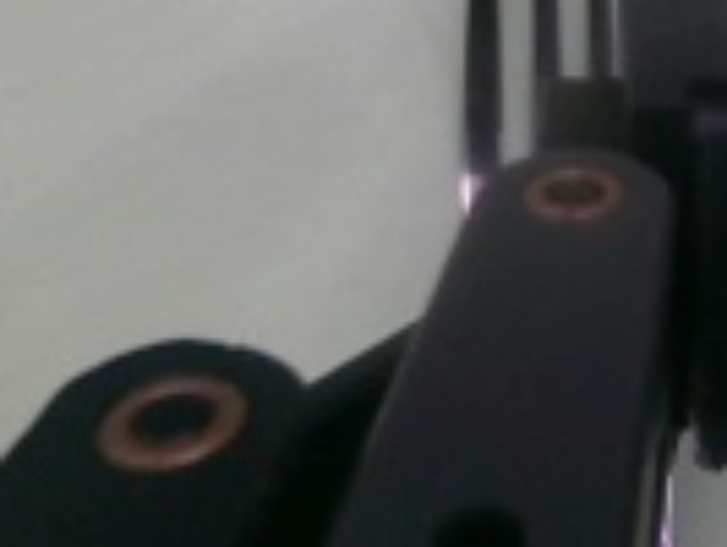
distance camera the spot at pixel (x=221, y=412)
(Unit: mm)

Somewhere near 70mm.

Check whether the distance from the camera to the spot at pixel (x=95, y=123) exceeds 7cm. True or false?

true

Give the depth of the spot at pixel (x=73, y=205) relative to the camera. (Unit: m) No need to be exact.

The camera is 0.12m from the spot at pixel (x=73, y=205).

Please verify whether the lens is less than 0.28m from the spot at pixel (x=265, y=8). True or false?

true

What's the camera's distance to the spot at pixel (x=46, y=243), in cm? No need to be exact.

About 12cm from the camera.

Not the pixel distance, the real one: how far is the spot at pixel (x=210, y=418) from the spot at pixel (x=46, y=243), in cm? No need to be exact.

Estimated: 6cm.

